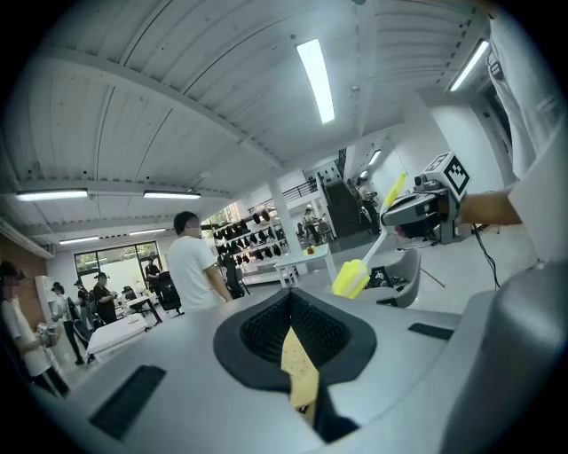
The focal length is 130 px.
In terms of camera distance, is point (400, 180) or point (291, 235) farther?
point (291, 235)

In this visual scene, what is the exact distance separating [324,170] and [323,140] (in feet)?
5.536

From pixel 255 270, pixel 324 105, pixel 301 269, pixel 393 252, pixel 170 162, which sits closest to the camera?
pixel 324 105

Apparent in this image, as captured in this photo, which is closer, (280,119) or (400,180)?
(400,180)

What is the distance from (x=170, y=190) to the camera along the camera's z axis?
2.338m

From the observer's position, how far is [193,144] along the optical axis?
167.2 cm

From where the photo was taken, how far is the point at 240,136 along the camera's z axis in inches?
69.29

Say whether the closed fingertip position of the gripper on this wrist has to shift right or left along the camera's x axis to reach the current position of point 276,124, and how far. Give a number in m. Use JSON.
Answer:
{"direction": "left", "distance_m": 0.151}

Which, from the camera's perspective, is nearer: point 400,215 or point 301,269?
point 400,215

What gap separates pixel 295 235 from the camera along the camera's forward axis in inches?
134.19

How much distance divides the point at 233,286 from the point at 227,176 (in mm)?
2500

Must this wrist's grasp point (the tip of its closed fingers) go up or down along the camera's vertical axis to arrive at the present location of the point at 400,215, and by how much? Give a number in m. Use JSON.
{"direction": "up", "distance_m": 0.066}

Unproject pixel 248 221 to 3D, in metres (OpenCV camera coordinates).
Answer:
(-0.915, -0.064, 3.320)

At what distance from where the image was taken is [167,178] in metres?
2.089

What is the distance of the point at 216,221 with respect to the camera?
15.532ft

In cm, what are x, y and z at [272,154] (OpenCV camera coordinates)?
(-27.4, -156.5, 281.9)

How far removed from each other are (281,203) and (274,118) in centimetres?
201.3

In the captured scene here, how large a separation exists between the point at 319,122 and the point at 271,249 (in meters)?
2.898

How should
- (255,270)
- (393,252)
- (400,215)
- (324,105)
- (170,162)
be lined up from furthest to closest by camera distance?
(255,270), (393,252), (170,162), (324,105), (400,215)

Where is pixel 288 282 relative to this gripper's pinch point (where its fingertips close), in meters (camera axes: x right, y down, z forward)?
(0.085, 1.369, 2.962)

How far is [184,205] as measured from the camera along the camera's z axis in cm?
341.6

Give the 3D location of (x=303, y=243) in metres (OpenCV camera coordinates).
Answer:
(0.581, 0.636, 4.253)

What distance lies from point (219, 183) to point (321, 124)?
110.01 inches

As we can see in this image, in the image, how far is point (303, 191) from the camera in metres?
4.449

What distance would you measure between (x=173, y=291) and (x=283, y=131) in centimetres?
413.6

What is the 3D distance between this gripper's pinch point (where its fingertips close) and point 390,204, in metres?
0.227

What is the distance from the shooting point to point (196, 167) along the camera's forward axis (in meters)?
2.228
